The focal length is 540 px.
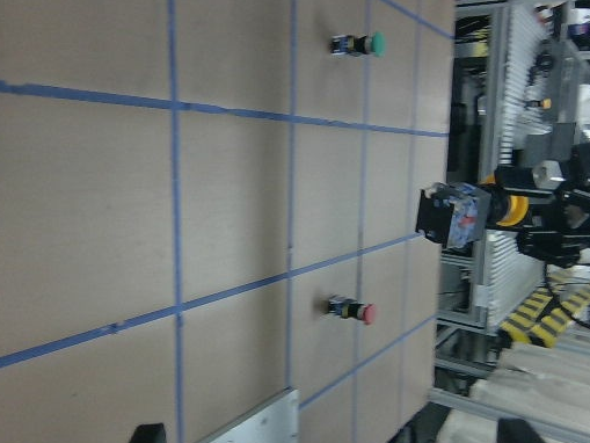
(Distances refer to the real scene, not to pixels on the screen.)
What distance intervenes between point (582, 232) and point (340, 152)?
1.762 ft

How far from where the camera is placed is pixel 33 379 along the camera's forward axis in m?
0.496

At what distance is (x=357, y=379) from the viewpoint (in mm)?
1089

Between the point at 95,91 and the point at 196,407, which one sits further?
the point at 196,407

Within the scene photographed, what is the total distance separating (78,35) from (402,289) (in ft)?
3.051

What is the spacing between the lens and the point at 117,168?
0.552 m

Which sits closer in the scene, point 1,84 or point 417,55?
point 1,84

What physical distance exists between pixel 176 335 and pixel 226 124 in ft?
0.885

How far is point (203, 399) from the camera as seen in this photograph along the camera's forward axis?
27.69 inches

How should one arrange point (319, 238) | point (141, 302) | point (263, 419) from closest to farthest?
point (141, 302), point (263, 419), point (319, 238)

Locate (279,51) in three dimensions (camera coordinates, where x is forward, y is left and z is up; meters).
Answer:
(0.758, 0.021, 0.237)

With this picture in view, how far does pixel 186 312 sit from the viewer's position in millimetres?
660

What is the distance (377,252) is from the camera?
3.630 feet

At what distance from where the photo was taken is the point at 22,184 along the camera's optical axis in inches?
18.50

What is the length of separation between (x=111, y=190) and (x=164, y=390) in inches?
10.00

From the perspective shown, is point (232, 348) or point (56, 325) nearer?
point (56, 325)

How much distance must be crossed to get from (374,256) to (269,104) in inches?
18.22

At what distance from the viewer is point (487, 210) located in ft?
1.447

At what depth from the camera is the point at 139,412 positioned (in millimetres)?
612

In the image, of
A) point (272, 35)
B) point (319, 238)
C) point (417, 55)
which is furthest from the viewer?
point (417, 55)

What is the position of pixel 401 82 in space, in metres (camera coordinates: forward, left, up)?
(1.107, -0.217, 0.282)

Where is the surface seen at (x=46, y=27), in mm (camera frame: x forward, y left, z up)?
(474, 218, 171)

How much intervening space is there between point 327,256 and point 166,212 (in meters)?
0.385
